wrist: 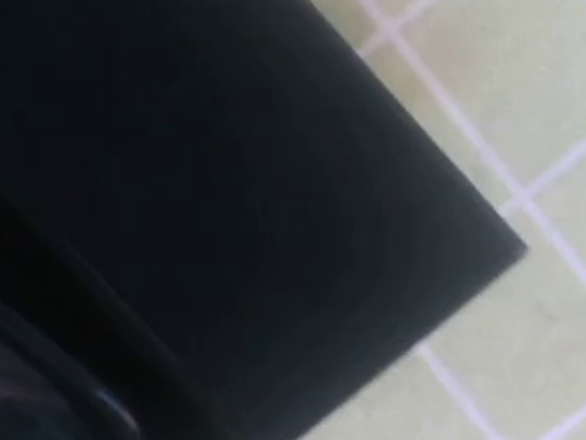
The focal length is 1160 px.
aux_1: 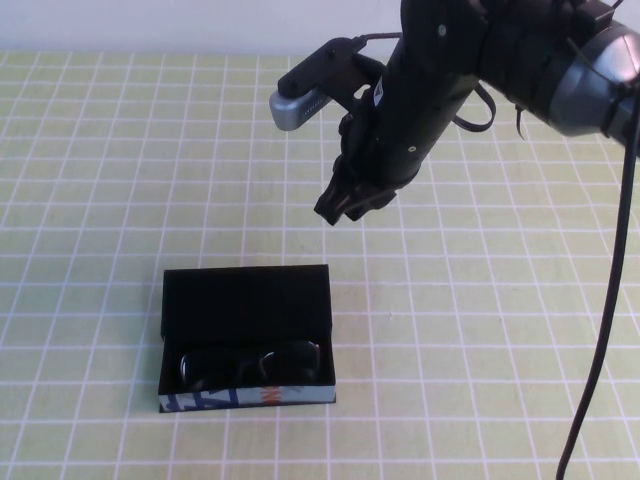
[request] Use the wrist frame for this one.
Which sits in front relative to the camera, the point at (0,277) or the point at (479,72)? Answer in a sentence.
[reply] The point at (0,277) is the nearer one.
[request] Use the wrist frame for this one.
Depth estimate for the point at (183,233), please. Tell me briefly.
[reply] Close to 9.9 in.
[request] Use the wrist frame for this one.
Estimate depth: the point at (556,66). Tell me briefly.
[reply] 11.4 in.
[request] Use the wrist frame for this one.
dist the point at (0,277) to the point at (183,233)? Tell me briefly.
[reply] 1.6 in or so.
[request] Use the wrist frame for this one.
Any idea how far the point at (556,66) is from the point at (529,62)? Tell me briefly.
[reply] ~0.3 in
